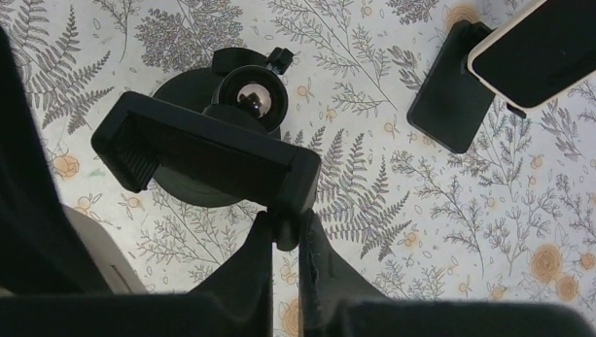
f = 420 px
what is distance between the surface at <308, 59> and the surface at <535, 184>
I need it in cm. Tell me briefly.
=> About 27.0 centimetres, straight-line.
what is distance between the surface at <348, 144> and the surface at <0, 218>
I need it in cm. Tell me briefly.
=> About 33.0 centimetres, straight-line.
what is distance between the surface at <34, 177> and the surface at <582, 133>
I need it in cm. Tell me briefly.
=> About 51.2 centimetres, straight-line.
Please compare the surface at <582, 133> and the surface at <0, 218> and say which is nearer to the camera. Answer in a sentence.
=> The surface at <0, 218> is closest.
The surface at <543, 22> or the surface at <308, 59>, which one's closer? Answer in a sentence.
=> The surface at <543, 22> is nearer.
What's nearer the camera in this picture, the surface at <34, 177> or the surface at <535, 184>? Tell me briefly.
=> Going with the surface at <34, 177>.
